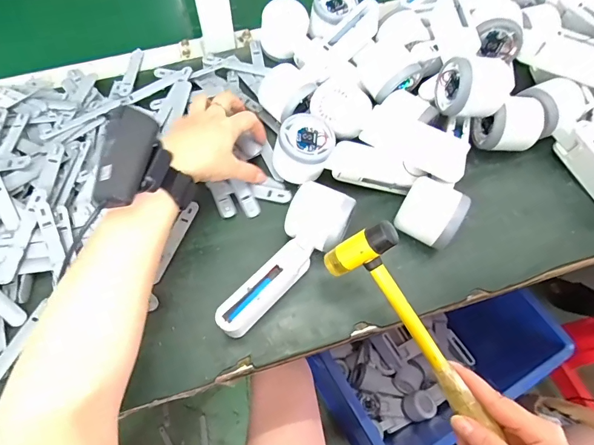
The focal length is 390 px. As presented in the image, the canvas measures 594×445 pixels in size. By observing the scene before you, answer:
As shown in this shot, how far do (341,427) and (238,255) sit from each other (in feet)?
2.481

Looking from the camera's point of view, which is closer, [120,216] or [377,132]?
[120,216]

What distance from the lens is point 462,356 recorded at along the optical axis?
3.376ft

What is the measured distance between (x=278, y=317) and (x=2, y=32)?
2.363 m

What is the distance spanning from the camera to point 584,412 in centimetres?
78.2

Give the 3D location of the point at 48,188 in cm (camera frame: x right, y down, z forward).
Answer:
(-25.6, -3.5, 39.2)

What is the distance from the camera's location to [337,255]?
331mm

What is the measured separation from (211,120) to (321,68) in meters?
0.162

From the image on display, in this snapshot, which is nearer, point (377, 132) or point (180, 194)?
point (180, 194)

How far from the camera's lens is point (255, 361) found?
346mm

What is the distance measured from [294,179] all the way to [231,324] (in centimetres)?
17.5

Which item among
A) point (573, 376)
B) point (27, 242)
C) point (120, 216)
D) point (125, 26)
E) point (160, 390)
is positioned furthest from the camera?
point (125, 26)

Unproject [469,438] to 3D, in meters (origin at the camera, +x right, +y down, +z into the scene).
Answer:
(0.136, 0.171, 0.314)

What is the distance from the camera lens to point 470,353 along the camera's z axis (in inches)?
40.58

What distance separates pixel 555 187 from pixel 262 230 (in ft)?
1.105

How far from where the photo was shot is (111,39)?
2.021 metres

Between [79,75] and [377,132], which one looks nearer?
[377,132]

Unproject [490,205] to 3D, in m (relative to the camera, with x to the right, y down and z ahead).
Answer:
(0.210, -0.018, 0.433)

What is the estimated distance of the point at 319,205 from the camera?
375 millimetres

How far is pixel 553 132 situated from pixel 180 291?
44.8cm

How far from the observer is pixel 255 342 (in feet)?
1.161

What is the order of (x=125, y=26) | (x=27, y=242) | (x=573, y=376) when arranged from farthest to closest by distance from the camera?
1. (x=125, y=26)
2. (x=573, y=376)
3. (x=27, y=242)

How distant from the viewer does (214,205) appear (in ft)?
1.370
